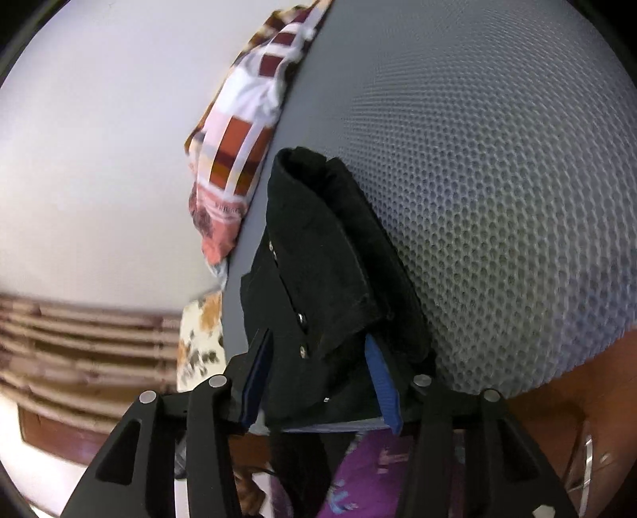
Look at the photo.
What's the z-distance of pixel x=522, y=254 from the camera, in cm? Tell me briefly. The distance between the lens and pixel x=522, y=254 is 7.6 centimetres.
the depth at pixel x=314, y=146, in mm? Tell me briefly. Pixel x=314, y=146 sits 271 millimetres from the camera.
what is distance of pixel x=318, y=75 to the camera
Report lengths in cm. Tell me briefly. Pixel x=318, y=75 is at a depth of 27.5 centimetres.
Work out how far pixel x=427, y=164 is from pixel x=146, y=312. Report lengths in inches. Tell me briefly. The distance separating pixel x=427, y=164 and pixel x=146, y=312 is roughly 58.7 inches.
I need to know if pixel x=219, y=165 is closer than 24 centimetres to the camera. No
